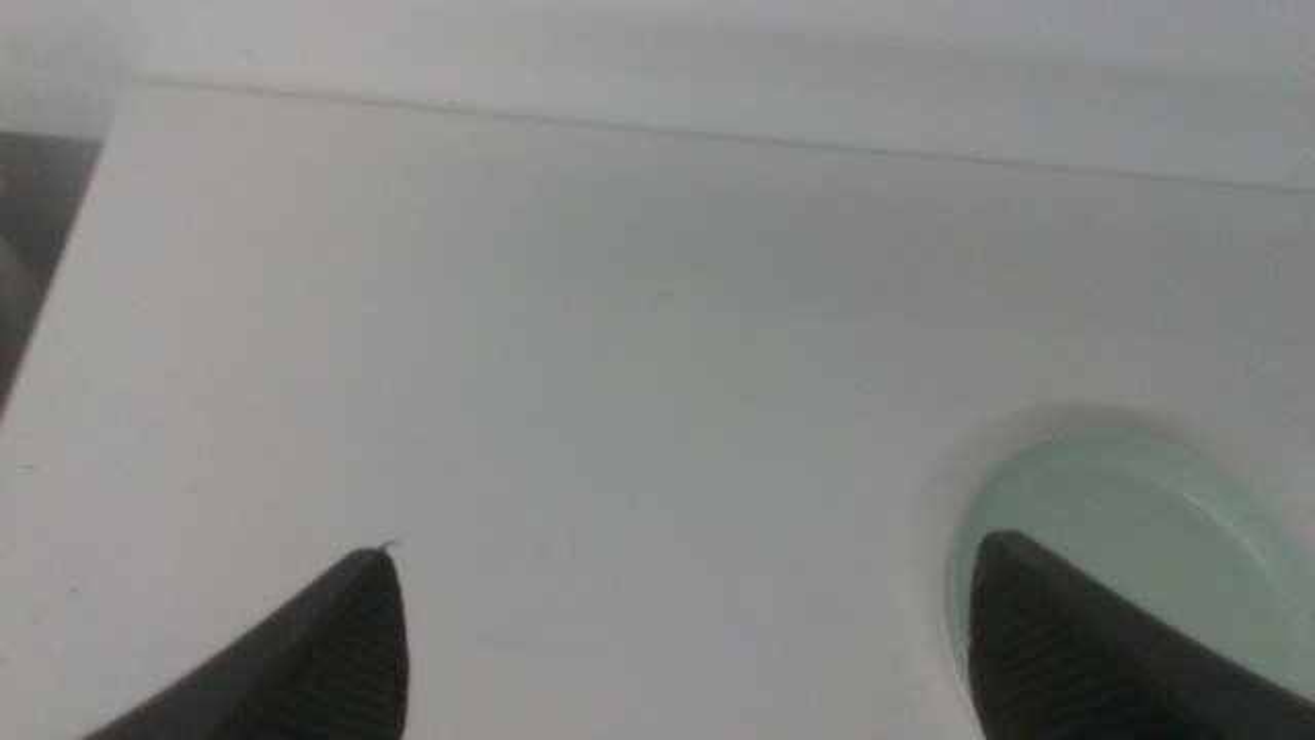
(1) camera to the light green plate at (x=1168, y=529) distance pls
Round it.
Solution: 47 cm.
